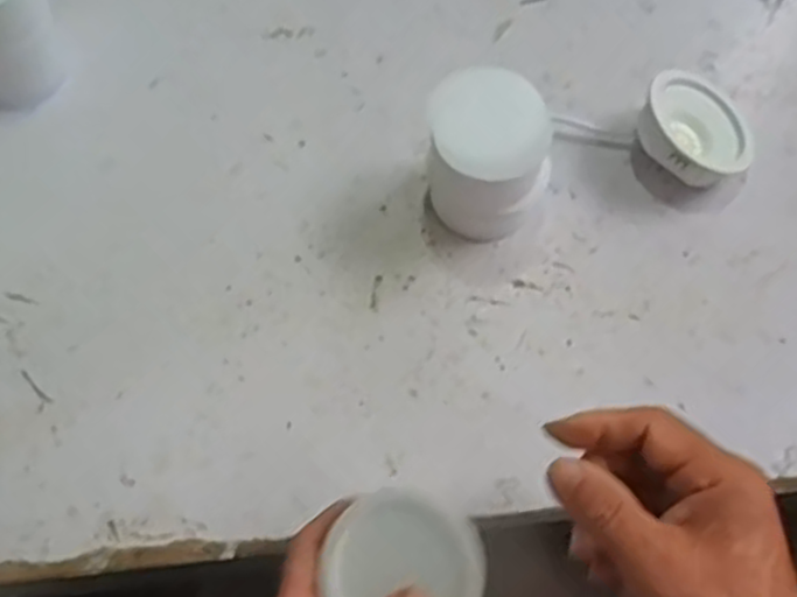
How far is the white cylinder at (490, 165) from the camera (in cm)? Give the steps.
Edges: (489, 67), (489, 240)
Actual size: about 9.5 cm
Size in pixels = 240 - 67 = 173 px
Focal length: about 870 px
Depth = focal length * actual size / size in pixels = 870 * 9.5 / 173 = 47.8 cm
